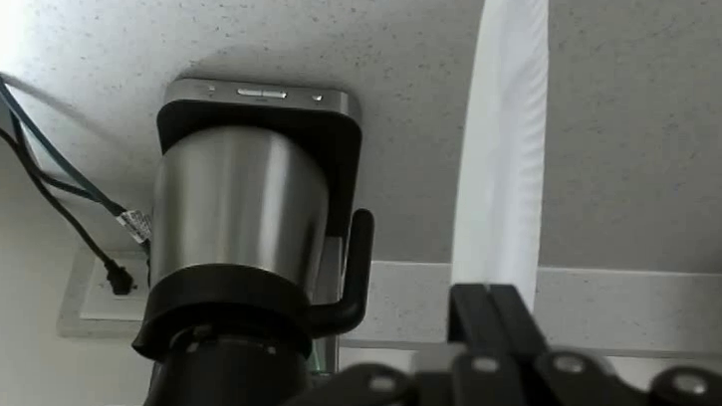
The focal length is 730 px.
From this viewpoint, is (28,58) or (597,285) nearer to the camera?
(28,58)

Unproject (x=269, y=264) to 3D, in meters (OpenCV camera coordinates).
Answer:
(-0.069, 0.047, 0.549)

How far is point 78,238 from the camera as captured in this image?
82.5 cm

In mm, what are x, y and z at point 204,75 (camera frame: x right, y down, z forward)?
(-131, -107, 620)

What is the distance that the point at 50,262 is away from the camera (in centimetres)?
82.1

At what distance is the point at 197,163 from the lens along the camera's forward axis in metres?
0.597

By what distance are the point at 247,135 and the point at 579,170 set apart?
1.056 ft

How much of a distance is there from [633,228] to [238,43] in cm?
45.8

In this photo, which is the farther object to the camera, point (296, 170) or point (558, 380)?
point (296, 170)

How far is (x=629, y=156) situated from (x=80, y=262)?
58.4 cm

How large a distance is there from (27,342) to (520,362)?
0.745m

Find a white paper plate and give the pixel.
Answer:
(504, 142)

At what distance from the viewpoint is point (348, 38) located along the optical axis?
592mm

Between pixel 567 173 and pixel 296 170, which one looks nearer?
pixel 296 170

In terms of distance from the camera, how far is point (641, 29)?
0.582 m

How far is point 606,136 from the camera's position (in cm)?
67.3

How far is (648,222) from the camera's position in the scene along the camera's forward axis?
0.772 m

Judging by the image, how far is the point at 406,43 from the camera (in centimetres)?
59.5
